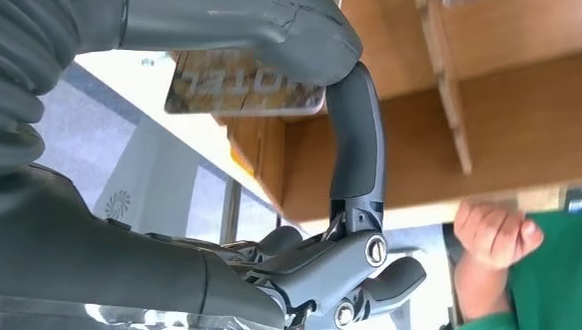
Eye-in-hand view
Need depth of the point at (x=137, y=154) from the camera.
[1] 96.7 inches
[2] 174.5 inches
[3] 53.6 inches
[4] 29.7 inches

3

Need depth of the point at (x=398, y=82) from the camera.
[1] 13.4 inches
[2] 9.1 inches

2

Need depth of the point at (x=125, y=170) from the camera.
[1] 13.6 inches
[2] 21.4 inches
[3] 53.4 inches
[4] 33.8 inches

3

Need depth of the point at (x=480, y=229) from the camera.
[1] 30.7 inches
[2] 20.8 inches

2

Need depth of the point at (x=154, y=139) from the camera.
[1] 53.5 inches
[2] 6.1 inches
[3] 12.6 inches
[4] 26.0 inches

1

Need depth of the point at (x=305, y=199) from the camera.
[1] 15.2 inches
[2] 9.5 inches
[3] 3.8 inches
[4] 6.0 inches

2

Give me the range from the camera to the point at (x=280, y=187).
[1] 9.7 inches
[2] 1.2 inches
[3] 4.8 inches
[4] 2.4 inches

1

